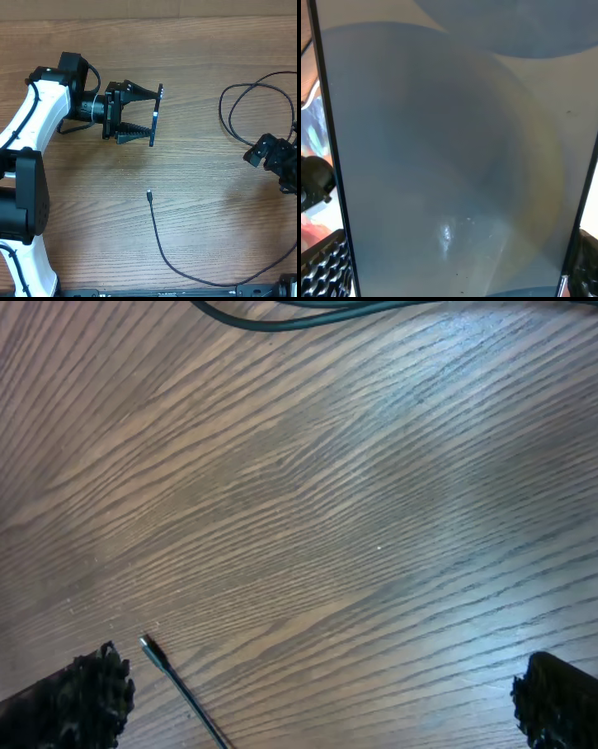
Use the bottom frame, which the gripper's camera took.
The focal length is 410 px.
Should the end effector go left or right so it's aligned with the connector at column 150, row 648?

Left, as far as I can tell.

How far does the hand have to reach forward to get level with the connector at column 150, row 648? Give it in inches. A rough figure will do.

It's 7 inches.

